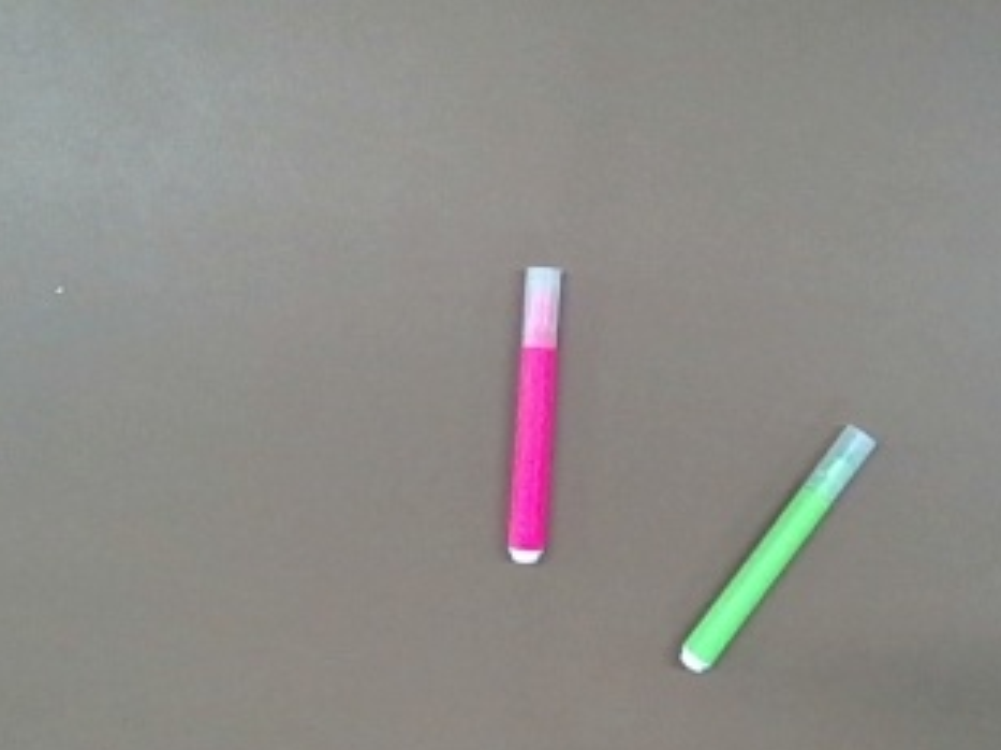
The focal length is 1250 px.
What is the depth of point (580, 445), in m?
0.571
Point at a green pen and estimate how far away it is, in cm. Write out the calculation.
Location: (844, 458)
Edges: (687, 668), (865, 431)
Span in pixels = sqrt((865 - 687)^2 + (668 - 431)^2) = 296 px
Real span: about 13.5 cm
Distance from the camera = focal length * real span / span in pixels = 1250 * 13.5 / 296 = 57.0 cm
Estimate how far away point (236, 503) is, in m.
0.575
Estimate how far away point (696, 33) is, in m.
0.547
